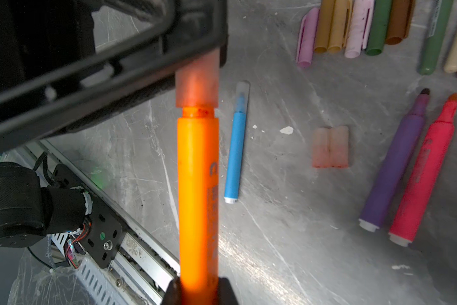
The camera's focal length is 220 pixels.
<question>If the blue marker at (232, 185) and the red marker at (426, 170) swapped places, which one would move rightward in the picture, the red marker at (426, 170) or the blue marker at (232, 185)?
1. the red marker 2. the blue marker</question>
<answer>2. the blue marker</answer>
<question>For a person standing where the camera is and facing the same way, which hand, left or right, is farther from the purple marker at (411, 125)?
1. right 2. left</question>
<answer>2. left</answer>
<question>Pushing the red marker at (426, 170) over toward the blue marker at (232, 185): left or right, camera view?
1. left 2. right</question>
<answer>1. left</answer>
